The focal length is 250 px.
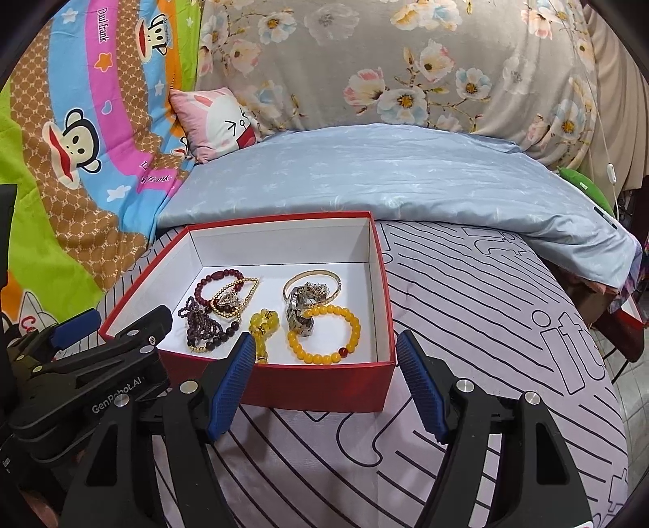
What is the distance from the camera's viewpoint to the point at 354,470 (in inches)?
4.90

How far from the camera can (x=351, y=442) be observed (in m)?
0.141

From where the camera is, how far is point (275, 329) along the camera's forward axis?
222 millimetres

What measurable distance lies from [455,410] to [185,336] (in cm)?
24.4

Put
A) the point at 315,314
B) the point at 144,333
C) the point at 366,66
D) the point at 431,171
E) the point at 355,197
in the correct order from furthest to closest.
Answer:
the point at 366,66, the point at 431,171, the point at 355,197, the point at 315,314, the point at 144,333

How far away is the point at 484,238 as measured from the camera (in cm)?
32.1

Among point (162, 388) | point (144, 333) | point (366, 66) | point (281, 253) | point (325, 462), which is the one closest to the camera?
point (162, 388)

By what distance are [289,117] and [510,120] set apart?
1.001 metres

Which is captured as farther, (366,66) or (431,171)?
(366,66)

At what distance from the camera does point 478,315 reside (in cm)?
21.1

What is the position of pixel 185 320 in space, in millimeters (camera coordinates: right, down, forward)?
(-152, 51, 239)

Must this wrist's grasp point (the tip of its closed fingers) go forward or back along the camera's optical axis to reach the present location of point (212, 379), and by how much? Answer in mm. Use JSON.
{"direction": "back", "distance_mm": 53}

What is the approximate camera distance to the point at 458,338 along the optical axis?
0.641ft

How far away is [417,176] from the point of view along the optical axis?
0.452m

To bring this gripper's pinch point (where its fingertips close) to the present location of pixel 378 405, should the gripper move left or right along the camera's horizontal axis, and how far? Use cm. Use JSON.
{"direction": "right", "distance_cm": 3.4}

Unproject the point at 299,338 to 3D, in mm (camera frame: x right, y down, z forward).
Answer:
(-23, 57, 215)

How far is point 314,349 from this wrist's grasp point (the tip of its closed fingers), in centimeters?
8.1

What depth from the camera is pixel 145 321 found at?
118 millimetres

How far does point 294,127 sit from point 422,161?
71.6 cm

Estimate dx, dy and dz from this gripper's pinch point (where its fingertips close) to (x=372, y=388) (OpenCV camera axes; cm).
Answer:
(2.5, 2.9, 0.2)

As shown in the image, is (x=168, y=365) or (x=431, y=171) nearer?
(x=168, y=365)

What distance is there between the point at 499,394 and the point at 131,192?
0.707 metres

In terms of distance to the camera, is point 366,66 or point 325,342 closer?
point 325,342

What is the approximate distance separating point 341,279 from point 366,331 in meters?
0.076

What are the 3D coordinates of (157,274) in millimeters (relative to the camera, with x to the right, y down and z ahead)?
(-182, 1, 228)

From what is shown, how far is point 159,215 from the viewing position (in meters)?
0.424

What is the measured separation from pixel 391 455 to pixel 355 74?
115.0 centimetres
